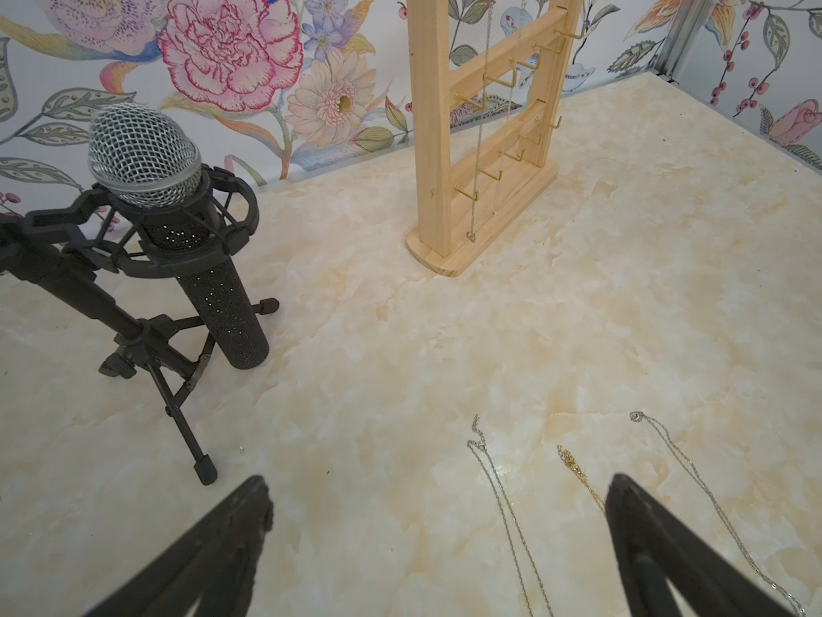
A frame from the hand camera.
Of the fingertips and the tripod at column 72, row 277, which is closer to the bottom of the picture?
the fingertips
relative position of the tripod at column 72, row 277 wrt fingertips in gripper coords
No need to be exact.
left by 23 cm; up by 0 cm; forward by 14 cm
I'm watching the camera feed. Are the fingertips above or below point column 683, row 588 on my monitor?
above
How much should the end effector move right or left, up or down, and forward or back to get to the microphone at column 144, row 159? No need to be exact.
left by 16 cm; up by 7 cm; forward by 14 cm
